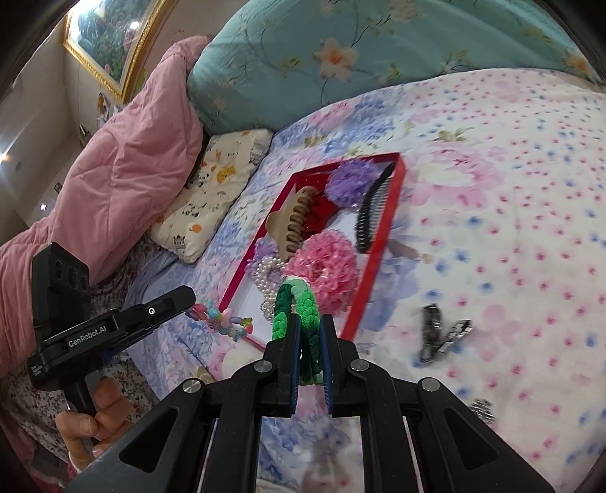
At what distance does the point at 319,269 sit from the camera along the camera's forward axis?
0.799 feet

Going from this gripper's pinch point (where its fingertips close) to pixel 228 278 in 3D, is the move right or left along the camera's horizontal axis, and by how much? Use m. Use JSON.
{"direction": "left", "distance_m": 0.144}

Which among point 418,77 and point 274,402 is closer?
point 274,402

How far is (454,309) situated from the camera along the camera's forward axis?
6.87 inches

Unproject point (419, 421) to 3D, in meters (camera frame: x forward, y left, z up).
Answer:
(0.059, -0.038, -0.054)

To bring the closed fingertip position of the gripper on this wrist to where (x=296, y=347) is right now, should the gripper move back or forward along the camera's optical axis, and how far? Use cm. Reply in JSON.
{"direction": "back", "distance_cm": 3.4}

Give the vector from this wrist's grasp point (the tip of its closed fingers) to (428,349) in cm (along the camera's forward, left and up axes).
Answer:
(3.5, -9.8, -3.6)

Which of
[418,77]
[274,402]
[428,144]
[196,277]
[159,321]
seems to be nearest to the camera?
[274,402]

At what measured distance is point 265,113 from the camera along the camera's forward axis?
0.558 m

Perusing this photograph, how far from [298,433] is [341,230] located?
0.823 feet

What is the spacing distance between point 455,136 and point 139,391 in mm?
946

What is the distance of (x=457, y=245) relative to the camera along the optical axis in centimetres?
19.9

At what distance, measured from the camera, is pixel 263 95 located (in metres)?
0.498

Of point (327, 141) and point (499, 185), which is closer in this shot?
point (499, 185)

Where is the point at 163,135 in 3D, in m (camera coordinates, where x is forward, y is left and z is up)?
(0.501, 0.410, 0.355)

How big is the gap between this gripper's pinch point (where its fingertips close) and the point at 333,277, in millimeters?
102

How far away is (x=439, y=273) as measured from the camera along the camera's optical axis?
199 millimetres

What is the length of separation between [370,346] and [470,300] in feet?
0.336

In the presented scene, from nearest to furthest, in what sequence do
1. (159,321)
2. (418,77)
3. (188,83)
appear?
1. (159,321)
2. (418,77)
3. (188,83)

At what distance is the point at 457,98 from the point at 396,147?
17.0 centimetres

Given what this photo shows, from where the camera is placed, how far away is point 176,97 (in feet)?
1.644

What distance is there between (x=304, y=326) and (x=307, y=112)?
570 mm

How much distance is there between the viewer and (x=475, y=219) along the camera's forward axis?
19.6cm

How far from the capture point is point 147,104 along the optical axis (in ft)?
1.574

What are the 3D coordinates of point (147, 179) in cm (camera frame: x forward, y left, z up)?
(48.9, 42.6, 21.6)

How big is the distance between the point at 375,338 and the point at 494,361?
11.5 cm

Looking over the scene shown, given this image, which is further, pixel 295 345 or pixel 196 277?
pixel 196 277
